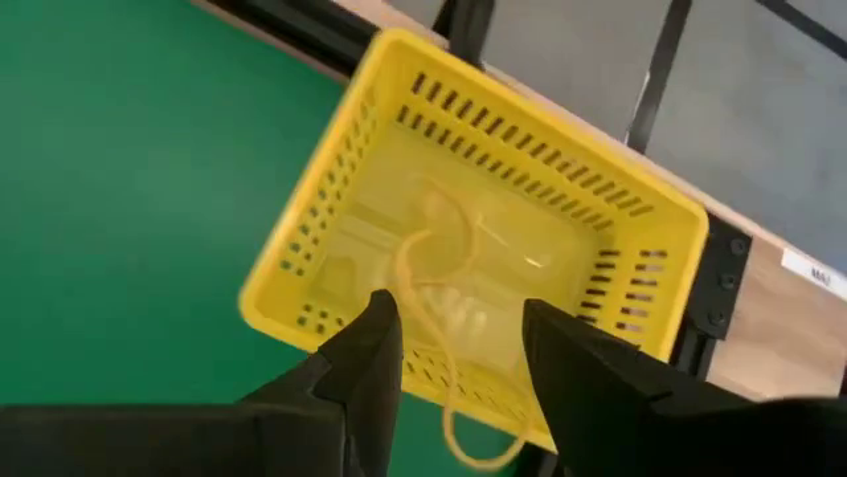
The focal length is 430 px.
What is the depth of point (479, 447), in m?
0.200
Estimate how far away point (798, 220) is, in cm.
136.0
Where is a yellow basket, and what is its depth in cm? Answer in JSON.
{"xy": [592, 232], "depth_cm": 21.9}
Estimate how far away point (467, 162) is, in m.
0.205
